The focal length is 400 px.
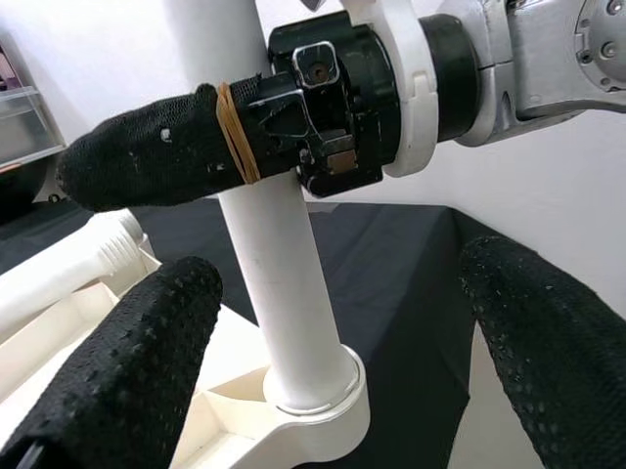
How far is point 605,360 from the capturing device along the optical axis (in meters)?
0.061

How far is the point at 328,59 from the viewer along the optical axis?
12.5 cm

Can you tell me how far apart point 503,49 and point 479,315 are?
0.100 metres

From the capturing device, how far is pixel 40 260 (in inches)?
15.36

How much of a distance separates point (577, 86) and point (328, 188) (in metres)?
0.091

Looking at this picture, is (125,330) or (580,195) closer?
(125,330)

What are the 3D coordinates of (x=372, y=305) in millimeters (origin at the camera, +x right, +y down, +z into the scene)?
(53, 68, 380)

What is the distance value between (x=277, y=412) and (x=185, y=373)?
0.176 meters

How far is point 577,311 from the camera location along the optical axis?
0.221 ft

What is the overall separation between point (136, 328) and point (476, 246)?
7.7 cm

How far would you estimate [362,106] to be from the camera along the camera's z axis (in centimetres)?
13.0

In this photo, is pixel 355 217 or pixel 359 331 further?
pixel 355 217

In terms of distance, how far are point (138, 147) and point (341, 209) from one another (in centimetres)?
49.3

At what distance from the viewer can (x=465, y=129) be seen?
0.510 ft

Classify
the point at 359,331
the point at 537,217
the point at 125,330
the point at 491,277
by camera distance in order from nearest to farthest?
1. the point at 125,330
2. the point at 491,277
3. the point at 359,331
4. the point at 537,217

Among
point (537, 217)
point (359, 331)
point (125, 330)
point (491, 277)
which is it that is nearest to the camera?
point (125, 330)

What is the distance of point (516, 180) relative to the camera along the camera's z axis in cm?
47.8

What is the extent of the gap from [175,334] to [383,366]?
28.7 cm

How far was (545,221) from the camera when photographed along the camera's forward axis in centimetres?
48.0

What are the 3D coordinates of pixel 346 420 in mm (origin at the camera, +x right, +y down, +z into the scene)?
(18, 110, 234)

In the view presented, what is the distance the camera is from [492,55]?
0.457 feet

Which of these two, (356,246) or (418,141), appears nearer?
(418,141)

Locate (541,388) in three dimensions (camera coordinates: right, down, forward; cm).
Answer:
(4.0, 2.8, 7.1)
